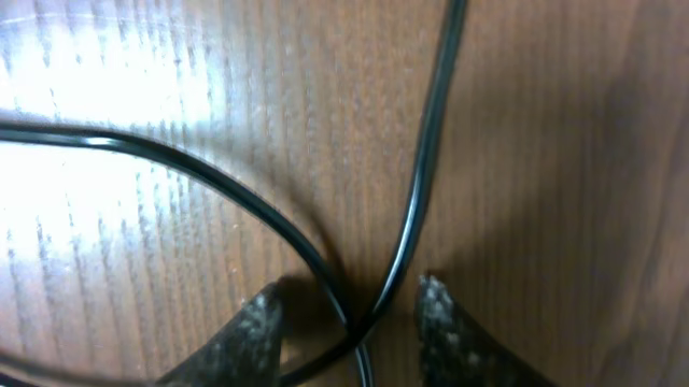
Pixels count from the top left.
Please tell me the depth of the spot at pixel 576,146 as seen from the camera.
approximately 97mm
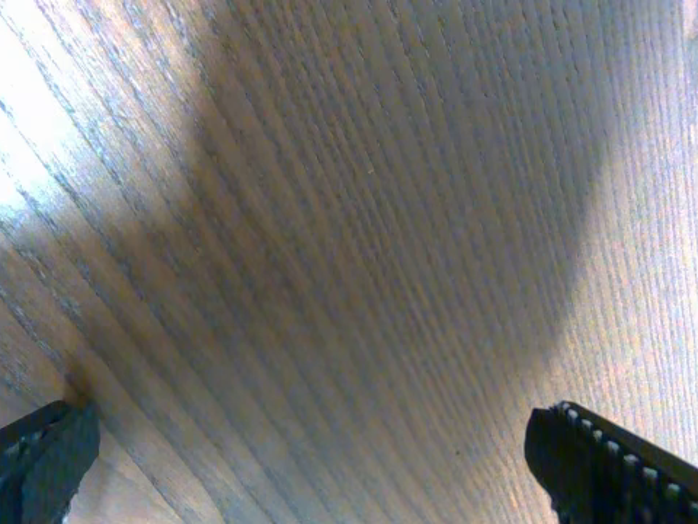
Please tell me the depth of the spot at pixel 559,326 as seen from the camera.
approximately 154mm
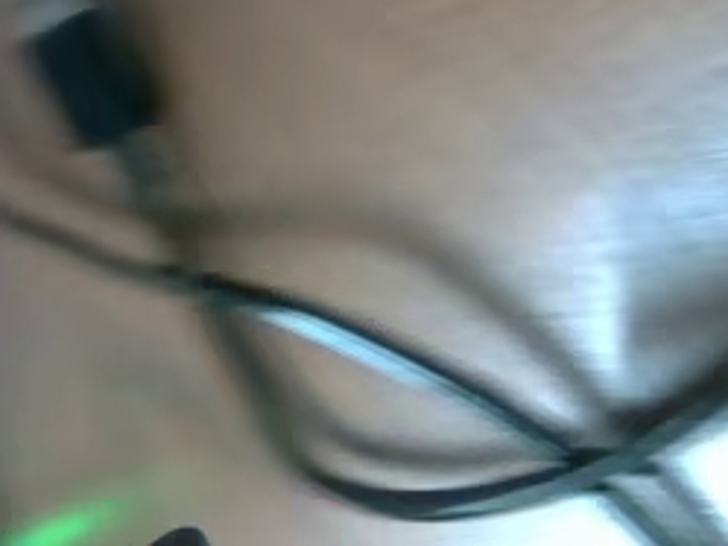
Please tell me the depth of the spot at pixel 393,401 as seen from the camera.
approximately 149mm
